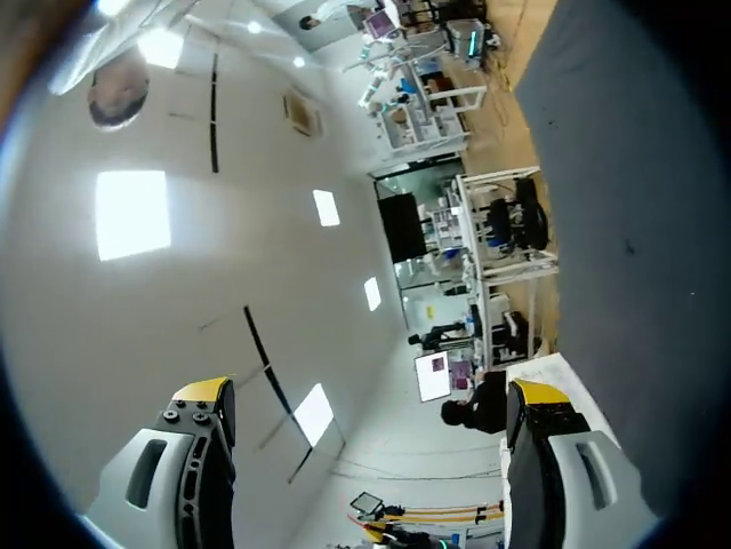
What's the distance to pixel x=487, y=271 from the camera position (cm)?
168.2 centimetres.
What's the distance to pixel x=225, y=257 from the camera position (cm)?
177.8 centimetres.
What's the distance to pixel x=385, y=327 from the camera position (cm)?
543.4 centimetres.
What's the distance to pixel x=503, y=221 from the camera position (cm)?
140.1 centimetres.
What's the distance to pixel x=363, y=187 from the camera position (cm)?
556.7 centimetres.
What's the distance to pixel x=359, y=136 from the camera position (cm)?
421.7 centimetres.
